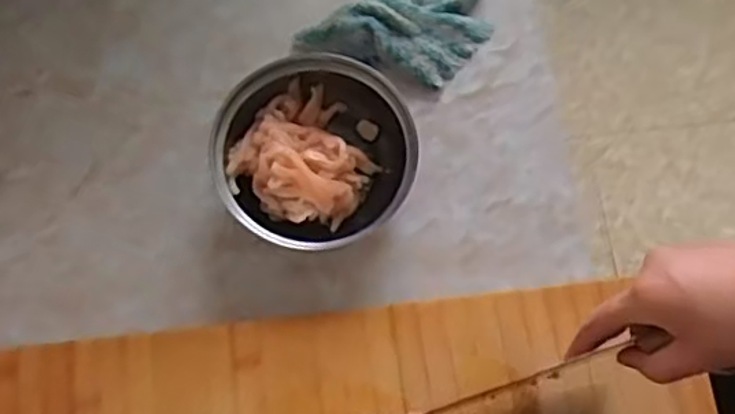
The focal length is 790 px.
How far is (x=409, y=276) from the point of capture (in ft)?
1.89

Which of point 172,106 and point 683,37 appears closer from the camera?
point 172,106

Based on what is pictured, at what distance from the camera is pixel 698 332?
419 mm

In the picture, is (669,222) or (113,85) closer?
(113,85)

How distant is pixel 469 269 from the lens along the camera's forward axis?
1.908ft

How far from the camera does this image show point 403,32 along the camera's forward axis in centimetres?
61.6

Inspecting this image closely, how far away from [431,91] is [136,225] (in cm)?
24.9

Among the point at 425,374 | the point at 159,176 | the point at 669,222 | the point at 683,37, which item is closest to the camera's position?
the point at 425,374

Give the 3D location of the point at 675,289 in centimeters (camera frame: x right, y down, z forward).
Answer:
(16.4, 4.4, 41.8)

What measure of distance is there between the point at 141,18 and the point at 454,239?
31.4 centimetres

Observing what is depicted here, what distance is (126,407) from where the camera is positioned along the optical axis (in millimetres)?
531

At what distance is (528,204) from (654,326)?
176 millimetres

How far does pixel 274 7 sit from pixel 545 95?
0.760 feet

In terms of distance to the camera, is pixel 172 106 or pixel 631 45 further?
pixel 631 45

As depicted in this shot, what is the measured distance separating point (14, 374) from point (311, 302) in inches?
8.19

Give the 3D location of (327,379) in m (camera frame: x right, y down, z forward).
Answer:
(-0.028, 0.117, 0.536)

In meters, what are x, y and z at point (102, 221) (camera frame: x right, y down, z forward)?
(-0.199, 0.011, 0.590)

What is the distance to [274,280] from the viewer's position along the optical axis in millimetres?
576

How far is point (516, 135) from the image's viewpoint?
0.61m

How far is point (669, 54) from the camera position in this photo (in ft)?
4.79

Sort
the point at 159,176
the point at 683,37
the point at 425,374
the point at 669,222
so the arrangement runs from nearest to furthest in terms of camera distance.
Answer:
1. the point at 425,374
2. the point at 159,176
3. the point at 669,222
4. the point at 683,37

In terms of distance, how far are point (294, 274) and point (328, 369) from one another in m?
0.08

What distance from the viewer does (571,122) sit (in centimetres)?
140.0
